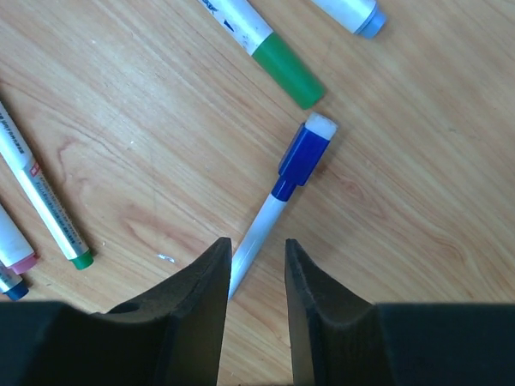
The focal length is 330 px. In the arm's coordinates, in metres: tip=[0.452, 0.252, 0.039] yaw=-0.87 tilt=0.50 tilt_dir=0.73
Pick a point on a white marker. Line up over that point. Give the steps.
White marker: at (361, 16)
Where the gripper would land: (258, 235)
Gap right in the image: about 0.038 m
Gap up in the image: about 0.091 m
Image right, in the arm's axes = (cos(yaw), sin(yaw)) = (cos(-0.87), sin(-0.87)) = (0.645, -0.764)
Image up, in the arm's axes = (-sin(yaw), cos(yaw)) = (0.764, 0.645)
Move = gap right * image right + gap up * image up = 0.038 * (0.645, -0.764) + 0.091 * (0.764, 0.645) = (0.094, 0.030) m
Target = tip + move = (0.452, 0.252) + (0.094, 0.030) = (0.546, 0.282) m
Length of the move = sqrt(0.094^2 + 0.030^2) = 0.099 m
Lined up already (within 0.02 m)? 0.099 >= 0.02, so no
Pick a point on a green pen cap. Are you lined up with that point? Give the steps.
Green pen cap: at (275, 56)
Where the gripper would land: (258, 235)
Gap right in the image: about 0.007 m
Gap up in the image: about 0.078 m
Image right, in the arm's axes = (cos(yaw), sin(yaw)) = (cos(-0.87), sin(-0.87)) = (0.645, -0.764)
Image up, in the arm's axes = (-sin(yaw), cos(yaw)) = (0.764, 0.645)
Move = gap right * image right + gap up * image up = 0.007 * (0.645, -0.764) + 0.078 * (0.764, 0.645) = (0.064, 0.045) m
Target = tip + move = (0.452, 0.252) + (0.064, 0.045) = (0.516, 0.297) m
Length of the move = sqrt(0.064^2 + 0.045^2) = 0.078 m
Lined up (within 0.02 m)? 0.078 >= 0.02, so no
